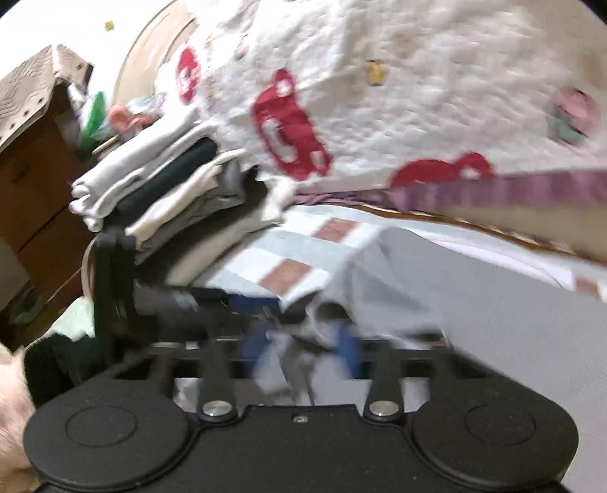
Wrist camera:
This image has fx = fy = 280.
Question: Estimate depth: the grey garment at (493, 303).
[A] 4 inches [B] 6 inches [C] 10 inches
Answer: C

Question: need distance the point at (169, 403) to the grey garment at (493, 303)
[A] 21 inches [B] 13 inches
Answer: B

Question: Does the point at (154, 225) or the point at (272, 149) sit farther from the camera?
[A] the point at (272, 149) [B] the point at (154, 225)
Answer: A

Question: Next, the distance between the point at (272, 149) and the point at (154, 225).
[A] 10 inches [B] 15 inches
Answer: B

Question: What distance separates the point at (524, 251) from the camera?
[A] 12 inches [B] 6 inches
Answer: A

Question: nearer the camera? the point at (169, 403) or the point at (210, 229)
[A] the point at (169, 403) [B] the point at (210, 229)
Answer: A

Question: How far is it from the point at (366, 161) over to the point at (524, 251)?
[A] 19 inches [B] 13 inches
Answer: B

Question: what is distance between the point at (210, 229) and the point at (77, 321)
[A] 32 inches [B] 18 inches [C] 58 inches [D] 105 inches
Answer: B

